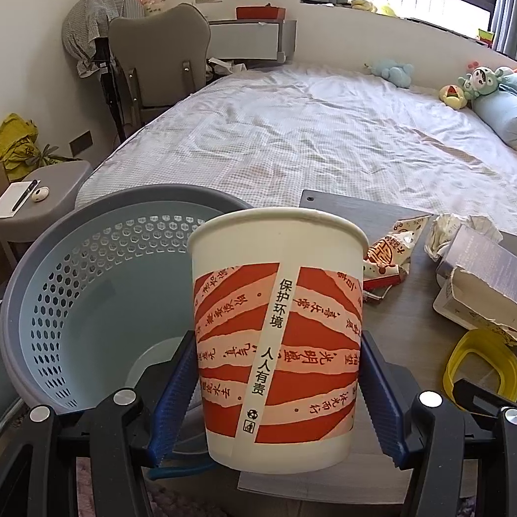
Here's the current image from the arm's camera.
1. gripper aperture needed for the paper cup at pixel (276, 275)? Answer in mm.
I'd estimate 53 mm.
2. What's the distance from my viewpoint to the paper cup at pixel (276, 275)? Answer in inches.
Looks like 3.4 in.
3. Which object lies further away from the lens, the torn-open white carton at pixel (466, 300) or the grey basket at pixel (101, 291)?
My answer is the grey basket.
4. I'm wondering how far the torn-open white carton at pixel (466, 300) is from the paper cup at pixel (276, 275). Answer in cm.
The distance is about 19.0 cm.
